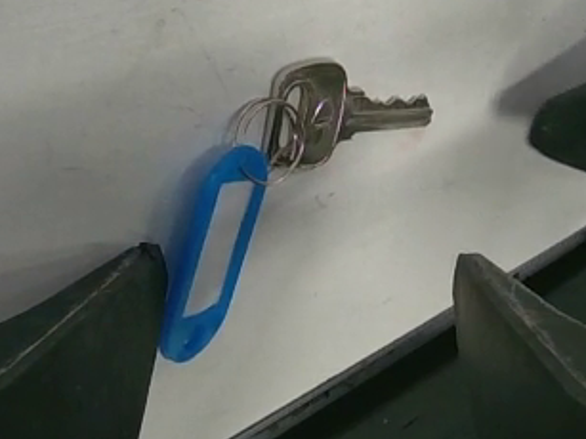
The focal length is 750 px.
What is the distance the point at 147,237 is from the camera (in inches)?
5.97

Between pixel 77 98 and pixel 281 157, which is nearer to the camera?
pixel 77 98

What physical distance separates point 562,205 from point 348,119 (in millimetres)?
124

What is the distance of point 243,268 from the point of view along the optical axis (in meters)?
0.17

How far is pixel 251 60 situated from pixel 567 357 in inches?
3.45

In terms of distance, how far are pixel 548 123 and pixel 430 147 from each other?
32 millimetres

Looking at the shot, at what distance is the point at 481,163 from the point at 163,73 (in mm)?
114

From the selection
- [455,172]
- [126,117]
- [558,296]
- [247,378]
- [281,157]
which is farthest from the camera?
[558,296]

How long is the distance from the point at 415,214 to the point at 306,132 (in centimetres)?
5.5

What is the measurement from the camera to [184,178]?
15.1 centimetres

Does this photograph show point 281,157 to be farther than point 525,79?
No

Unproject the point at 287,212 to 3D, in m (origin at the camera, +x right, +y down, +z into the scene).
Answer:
(-0.001, -0.002, 0.174)

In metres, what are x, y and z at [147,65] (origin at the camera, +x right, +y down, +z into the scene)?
(-0.026, -0.028, 0.136)

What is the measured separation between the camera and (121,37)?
0.427ft

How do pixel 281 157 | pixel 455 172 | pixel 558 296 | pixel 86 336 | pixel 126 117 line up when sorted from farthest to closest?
1. pixel 558 296
2. pixel 455 172
3. pixel 281 157
4. pixel 126 117
5. pixel 86 336

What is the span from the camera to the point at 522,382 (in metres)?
0.09

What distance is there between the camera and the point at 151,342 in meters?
0.15

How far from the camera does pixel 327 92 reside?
165mm

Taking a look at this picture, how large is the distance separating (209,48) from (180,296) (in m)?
0.05

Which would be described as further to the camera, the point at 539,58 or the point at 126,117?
the point at 539,58

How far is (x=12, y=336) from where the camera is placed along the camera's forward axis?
0.331ft

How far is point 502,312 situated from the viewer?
107 mm

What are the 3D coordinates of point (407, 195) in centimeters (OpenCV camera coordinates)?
(3.1, -0.7, 20.1)
